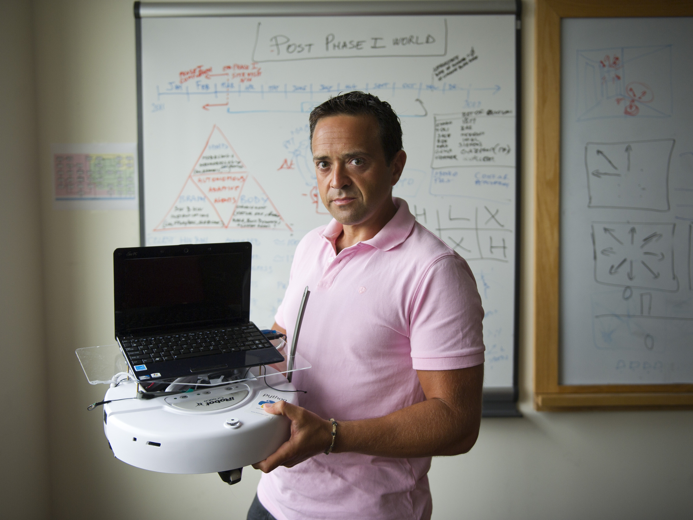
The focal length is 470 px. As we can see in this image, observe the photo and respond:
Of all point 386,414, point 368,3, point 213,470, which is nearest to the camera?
point 213,470

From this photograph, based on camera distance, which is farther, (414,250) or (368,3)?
(368,3)

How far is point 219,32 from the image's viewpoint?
1.68m

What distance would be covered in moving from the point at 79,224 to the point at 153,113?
0.49 meters

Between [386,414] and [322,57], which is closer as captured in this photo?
[386,414]

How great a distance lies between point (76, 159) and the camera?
5.69 ft

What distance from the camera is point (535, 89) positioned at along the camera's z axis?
1671 mm

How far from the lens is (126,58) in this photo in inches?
67.5

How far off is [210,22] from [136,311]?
1.29m

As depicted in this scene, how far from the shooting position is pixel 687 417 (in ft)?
5.75

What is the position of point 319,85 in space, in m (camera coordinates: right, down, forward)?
(-0.09, -0.62, 1.70)

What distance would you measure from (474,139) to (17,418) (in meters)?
1.86

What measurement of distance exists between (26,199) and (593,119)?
2.02m

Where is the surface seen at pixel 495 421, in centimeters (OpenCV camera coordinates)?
(56, 61, 176)

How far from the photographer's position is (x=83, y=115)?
5.67ft

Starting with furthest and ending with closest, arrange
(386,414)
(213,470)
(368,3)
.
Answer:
(368,3)
(386,414)
(213,470)

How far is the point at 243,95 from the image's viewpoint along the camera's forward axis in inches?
67.0

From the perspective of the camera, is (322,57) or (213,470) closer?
(213,470)

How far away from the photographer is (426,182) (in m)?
1.72

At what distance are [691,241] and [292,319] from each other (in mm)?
1531

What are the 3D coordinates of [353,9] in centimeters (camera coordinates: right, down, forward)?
(3, -88, 166)

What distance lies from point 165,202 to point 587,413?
175cm

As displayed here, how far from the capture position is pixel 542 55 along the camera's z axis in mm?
1649
